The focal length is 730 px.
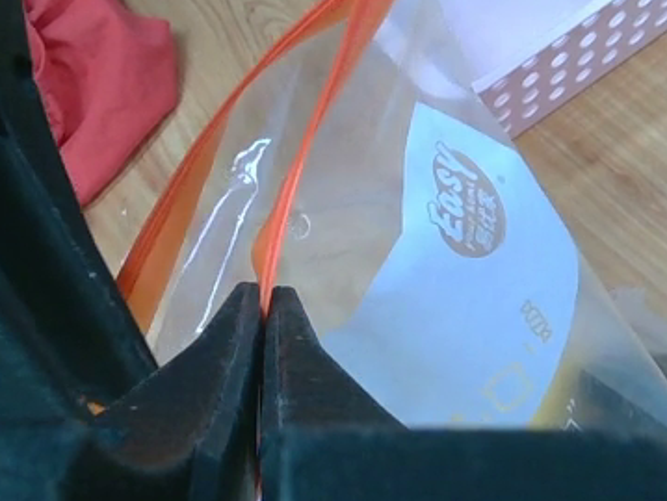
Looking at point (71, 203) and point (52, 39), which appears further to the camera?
point (52, 39)

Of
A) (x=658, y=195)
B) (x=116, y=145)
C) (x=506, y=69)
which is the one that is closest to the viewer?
(x=506, y=69)

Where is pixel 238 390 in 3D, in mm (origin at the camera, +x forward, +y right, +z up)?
(91, -12, -17)

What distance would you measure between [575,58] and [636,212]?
7.7 centimetres

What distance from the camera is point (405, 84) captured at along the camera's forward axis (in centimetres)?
15.2

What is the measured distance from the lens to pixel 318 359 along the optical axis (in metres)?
0.104

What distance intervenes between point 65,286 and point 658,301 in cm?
26.1

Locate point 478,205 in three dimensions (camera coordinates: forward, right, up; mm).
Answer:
(160, 32, 10)

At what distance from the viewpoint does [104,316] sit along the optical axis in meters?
0.156

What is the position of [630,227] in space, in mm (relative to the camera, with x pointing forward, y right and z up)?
(335, 135, 11)

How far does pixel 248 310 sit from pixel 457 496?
9.6 centimetres

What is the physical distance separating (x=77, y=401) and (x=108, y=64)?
0.308 meters

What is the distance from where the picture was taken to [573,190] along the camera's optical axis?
34.7cm

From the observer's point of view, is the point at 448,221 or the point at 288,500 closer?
the point at 288,500

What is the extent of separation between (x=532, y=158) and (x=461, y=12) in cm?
9.5

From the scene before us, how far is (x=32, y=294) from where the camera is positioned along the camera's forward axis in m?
0.156

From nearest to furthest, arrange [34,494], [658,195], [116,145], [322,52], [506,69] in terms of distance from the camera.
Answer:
[34,494], [322,52], [506,69], [658,195], [116,145]

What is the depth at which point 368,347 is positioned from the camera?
0.476ft

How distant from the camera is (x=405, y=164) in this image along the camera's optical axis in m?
0.153

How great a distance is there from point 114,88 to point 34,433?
404mm

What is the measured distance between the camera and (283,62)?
0.145 meters

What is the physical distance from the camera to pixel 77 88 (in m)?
0.418

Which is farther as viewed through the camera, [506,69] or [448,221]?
[506,69]
